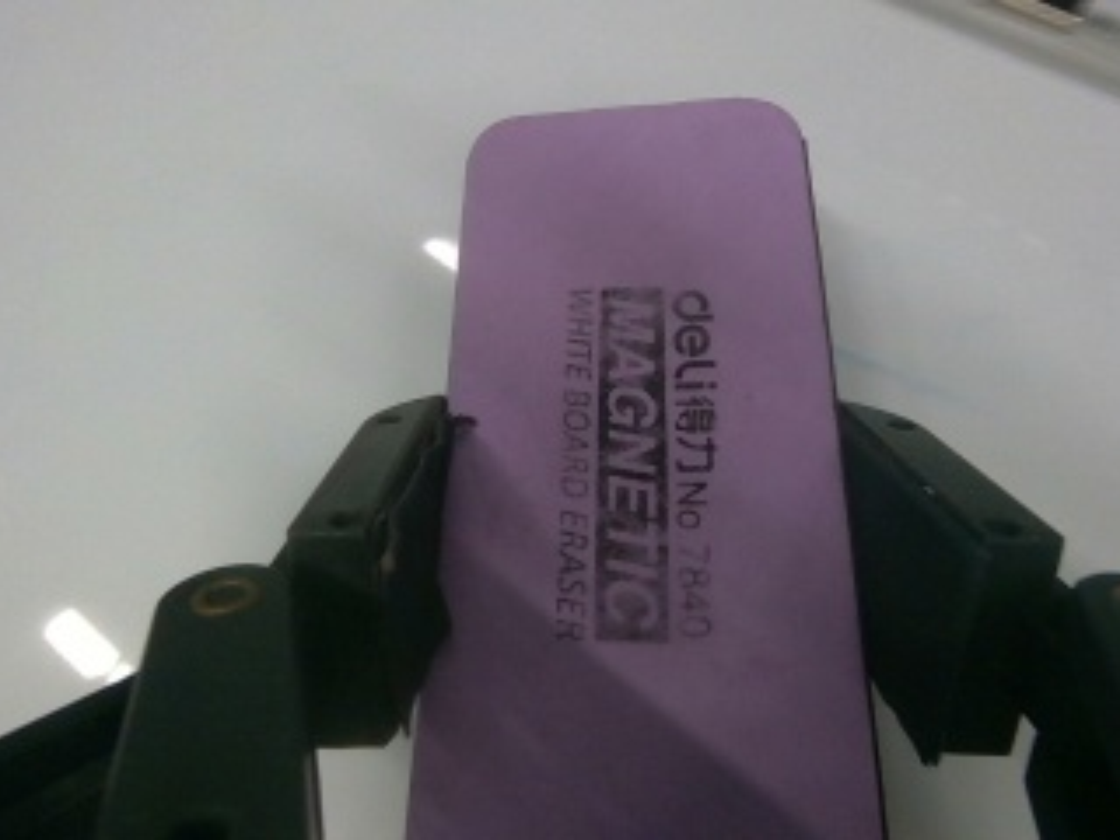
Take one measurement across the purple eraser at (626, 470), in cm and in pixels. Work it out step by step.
Actual size ≈ 4.3 cm
Opposite edges: (453, 470), (838, 470)
Apparent size = 838 - 453 = 385 px
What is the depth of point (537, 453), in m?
0.087
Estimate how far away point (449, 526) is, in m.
0.086
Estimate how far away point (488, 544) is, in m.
0.085
